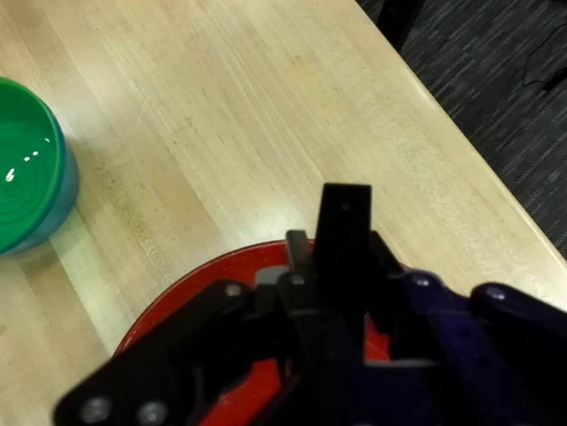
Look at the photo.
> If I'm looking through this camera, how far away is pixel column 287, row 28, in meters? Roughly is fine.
approximately 0.33 m
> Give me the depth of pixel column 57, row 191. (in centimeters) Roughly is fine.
approximately 26 cm
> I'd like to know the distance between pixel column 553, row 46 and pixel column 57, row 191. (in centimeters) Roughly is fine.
approximately 169 cm
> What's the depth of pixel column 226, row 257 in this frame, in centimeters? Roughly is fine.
approximately 27 cm
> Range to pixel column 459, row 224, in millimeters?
approximately 303 mm
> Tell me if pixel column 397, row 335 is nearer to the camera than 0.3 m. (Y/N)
Y
